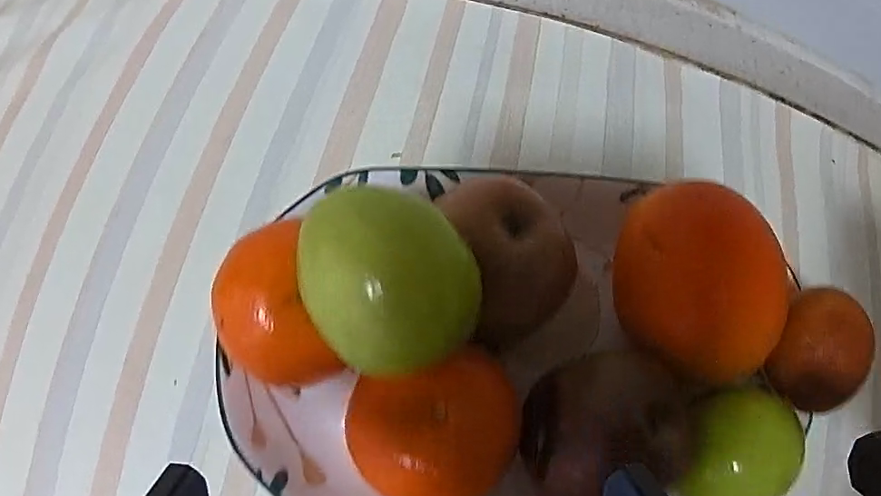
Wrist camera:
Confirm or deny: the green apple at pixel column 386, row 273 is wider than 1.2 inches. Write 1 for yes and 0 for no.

1

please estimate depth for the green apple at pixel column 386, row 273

About 5.9 inches.

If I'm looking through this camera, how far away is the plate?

About 8.6 inches.

